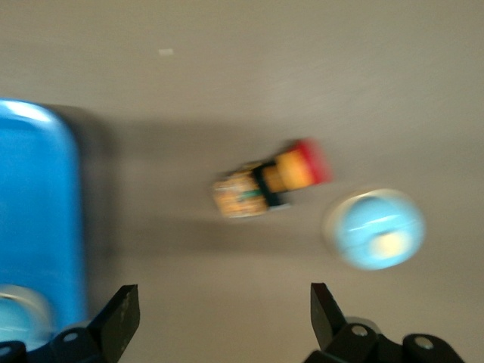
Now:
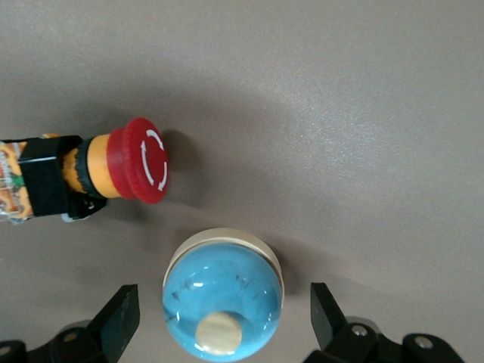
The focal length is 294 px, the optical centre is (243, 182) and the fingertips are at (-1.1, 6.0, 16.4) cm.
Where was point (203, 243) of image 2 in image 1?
[353, 200]
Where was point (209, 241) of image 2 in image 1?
[357, 198]
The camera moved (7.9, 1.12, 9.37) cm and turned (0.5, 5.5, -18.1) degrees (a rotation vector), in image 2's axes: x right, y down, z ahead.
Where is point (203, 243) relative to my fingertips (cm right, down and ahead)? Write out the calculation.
Same point in image 1: (353, 200)
Lens distortion: small
Corrected for the turn = (353, 200) rotated by (-0.5, -5.5, 18.1) degrees = (311, 230)
Parallax in x = 311 - 203 = 108 px
Pixels from centre = 311 - 243 = 68 px
Depth = (focal length * move right - pixels from centre * move ahead) / parallax = (294 * 7.9 - 68 * 9.37) / 108 = (2322.6 - 637.16) / 108 = 1685.44 / 108 = 15.6 cm
Right of the camera = (x - centre x) * depth / focal length = (203 - 243) * 15.6 / 294 = -2.1 cm
Down from the camera = (y - centre y) * depth / focal length = (243 - 182) * 15.6 / 294 = 3.2 cm
From the fingertips = (right, down, depth) - fingertips = (-2.1, 3.2, 15.6) - (-1.1, 6.0, 16.4) = (-1.0, -2.8, -0.8) cm
Between the fingers? no
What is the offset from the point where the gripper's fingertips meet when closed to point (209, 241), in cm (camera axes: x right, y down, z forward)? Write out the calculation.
Same point in image 1: (357, 198)
Lens distortion: small
Corrected for the turn = (357, 198) rotated by (-0.5, -5.5, 18.1) degrees = (316, 229)
Parallax in x = 316 - 209 = 107 px
Pixels from centre = 316 - 243 = 73 px
Depth = (focal length * move right - pixels from centre * move ahead) / parallax = (294 * 7.9 - 73 * 9.37) / 107 = (2322.6 - 684.01) / 107 = 1638.59 / 107 = 15.3 cm
Right of the camera = (x - centre x) * depth / focal length = (209 - 243) * 15.3 / 294 = -1.8 cm
Down from the camera = (y - centre y) * depth / focal length = (241 - 182) * 15.3 / 294 = 3.1 cm
From the fingertips = (right, down, depth) - fingertips = (-1.8, 3.1, 15.3) - (-1.1, 6.0, 16.4) = (-0.7, -2.9, -1.1) cm
Between the fingers? no
